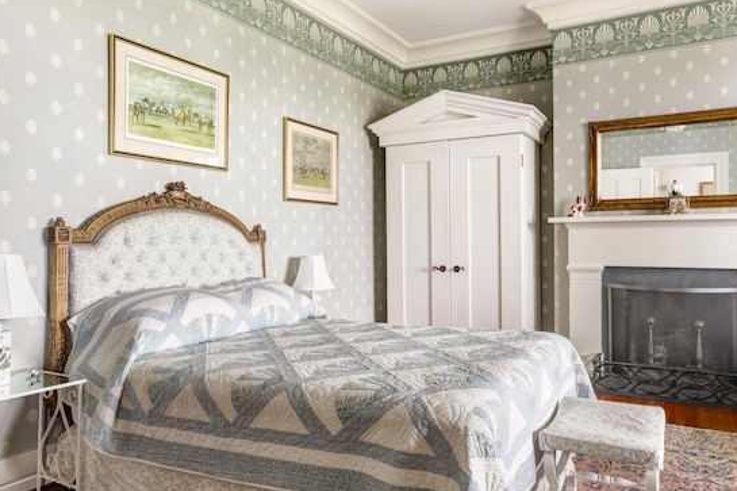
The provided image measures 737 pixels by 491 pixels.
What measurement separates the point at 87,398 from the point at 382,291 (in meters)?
3.17

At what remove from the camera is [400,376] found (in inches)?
74.6

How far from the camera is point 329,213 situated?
4.41 meters

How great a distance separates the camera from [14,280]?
2042 millimetres

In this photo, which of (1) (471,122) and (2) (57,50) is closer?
(2) (57,50)

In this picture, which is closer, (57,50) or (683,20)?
(57,50)

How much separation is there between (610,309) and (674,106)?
152cm

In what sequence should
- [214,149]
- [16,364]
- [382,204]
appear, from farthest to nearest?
[382,204], [214,149], [16,364]

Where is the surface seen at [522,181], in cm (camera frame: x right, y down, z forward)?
(117, -48, 431)

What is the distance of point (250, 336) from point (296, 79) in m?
2.13

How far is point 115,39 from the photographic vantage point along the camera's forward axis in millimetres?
2767

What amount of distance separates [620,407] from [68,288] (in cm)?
238

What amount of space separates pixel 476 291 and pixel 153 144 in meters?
2.66

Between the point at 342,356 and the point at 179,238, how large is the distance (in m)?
1.30

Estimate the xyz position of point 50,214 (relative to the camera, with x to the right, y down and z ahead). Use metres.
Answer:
(-1.41, -0.14, 2.47)

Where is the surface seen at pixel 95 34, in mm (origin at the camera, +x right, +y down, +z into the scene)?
(-1302, -1004, 2688)

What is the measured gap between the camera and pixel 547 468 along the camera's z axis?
1.90 m

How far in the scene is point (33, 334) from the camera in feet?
7.84

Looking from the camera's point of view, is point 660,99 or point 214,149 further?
point 660,99

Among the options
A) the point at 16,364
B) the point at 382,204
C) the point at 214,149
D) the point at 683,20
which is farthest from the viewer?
the point at 382,204

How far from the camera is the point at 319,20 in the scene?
429 cm

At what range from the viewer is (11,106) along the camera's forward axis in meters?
2.34

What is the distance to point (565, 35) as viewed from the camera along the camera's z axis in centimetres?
438
